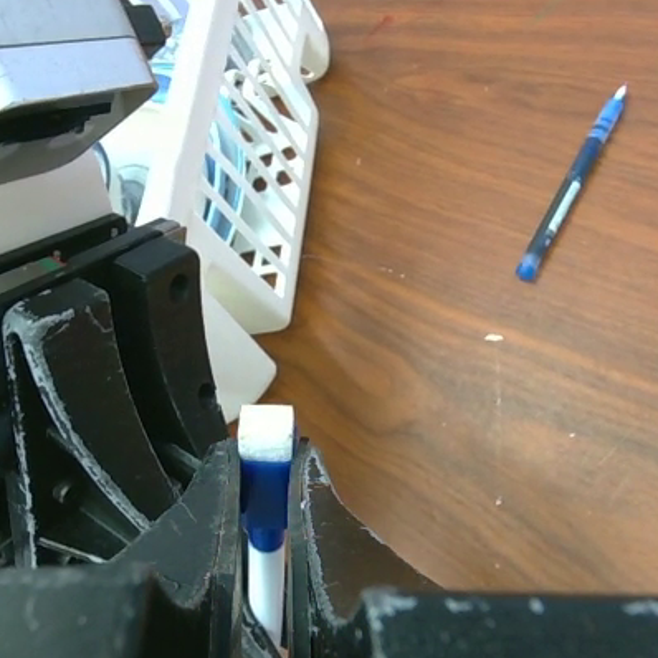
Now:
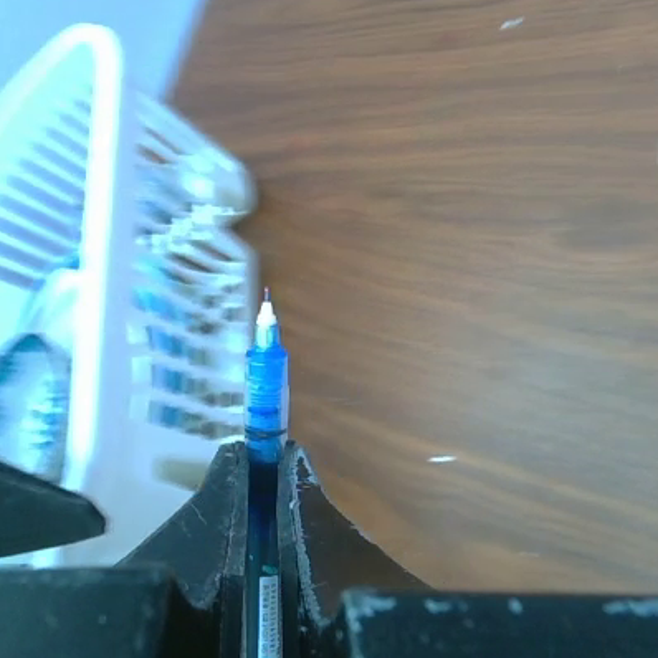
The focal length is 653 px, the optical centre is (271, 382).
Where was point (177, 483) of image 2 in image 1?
[223, 305]
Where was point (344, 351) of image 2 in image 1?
[402, 224]
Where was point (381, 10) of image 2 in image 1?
out of view
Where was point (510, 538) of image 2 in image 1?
[552, 418]
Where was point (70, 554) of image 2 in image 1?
hidden
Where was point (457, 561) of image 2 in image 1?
[490, 435]
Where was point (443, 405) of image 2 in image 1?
[504, 286]
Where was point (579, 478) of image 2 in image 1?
[640, 368]
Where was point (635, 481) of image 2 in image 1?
out of view
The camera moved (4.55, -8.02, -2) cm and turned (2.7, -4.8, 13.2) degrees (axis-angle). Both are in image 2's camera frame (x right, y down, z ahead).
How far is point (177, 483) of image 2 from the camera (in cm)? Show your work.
Same point in image 1: (223, 305)
Lens distortion: small
With the camera's turn undone = (223, 305) rotated by (-2.7, 4.8, -13.2) degrees = (265, 343)
Shift in y = 343 - 483 = -140 px
Pixels from centre = 343 - 382 = -39 px
Depth = (focal length · move down - pixels from centre · move ahead) / shift = (653 · (-8.02) - (-39) · (-2)) / (-140) = (-5237.06 - 78) / (-140) = -5315.06 / (-140) = 38.0 cm
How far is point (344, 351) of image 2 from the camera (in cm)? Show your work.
Same point in image 1: (402, 224)
Lens distortion: small
With the camera's turn undone = (402, 224) rotated by (-2.7, 4.8, -13.2) degrees = (421, 221)
Shift in y = 221 - 351 = -130 px
Pixels from centre = 221 - 382 = -161 px
Depth = (focal length · move down - pixels from centre · move ahead) / shift = (653 · (-8.02) - (-161) · (-2)) / (-130) = (-5237.06 - 322) / (-130) = -5559.06 / (-130) = 42.8 cm
